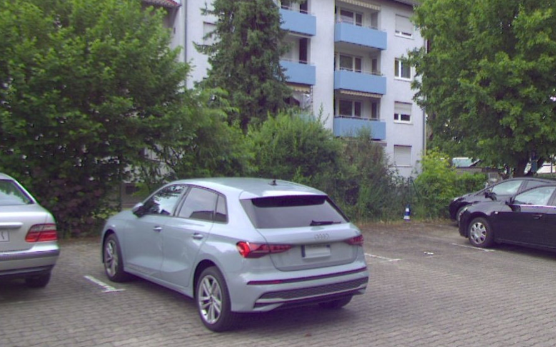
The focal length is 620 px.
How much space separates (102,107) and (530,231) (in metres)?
8.37

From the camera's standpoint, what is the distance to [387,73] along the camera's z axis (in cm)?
3961

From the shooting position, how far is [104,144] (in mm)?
12732

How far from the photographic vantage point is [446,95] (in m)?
21.2

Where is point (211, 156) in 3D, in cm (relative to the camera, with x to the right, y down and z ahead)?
(-149, -38, 1454)

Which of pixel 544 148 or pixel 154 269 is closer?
pixel 154 269

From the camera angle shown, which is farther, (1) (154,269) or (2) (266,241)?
(1) (154,269)

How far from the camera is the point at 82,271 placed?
8.95 metres

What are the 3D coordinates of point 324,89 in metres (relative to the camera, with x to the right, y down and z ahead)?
(2.84, -4.76, 36.70)

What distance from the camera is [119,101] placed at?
11480 mm

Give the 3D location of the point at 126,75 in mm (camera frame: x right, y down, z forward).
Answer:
(-2765, -1731, 11840)

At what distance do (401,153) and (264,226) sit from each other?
3549cm

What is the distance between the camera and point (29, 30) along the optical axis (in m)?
11.5

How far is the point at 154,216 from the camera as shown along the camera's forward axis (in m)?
7.55

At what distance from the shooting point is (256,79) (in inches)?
882

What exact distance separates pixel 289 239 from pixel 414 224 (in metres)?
11.1

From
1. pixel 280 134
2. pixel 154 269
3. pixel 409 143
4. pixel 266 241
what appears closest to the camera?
pixel 266 241

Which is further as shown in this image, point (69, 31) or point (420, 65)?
point (420, 65)

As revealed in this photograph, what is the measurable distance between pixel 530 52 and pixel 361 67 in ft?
68.0

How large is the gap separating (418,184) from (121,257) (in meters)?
12.8

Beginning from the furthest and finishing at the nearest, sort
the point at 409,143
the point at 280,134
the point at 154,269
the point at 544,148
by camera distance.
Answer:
the point at 409,143 → the point at 544,148 → the point at 280,134 → the point at 154,269

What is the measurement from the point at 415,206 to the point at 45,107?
36.4ft

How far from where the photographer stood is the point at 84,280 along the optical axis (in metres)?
8.36
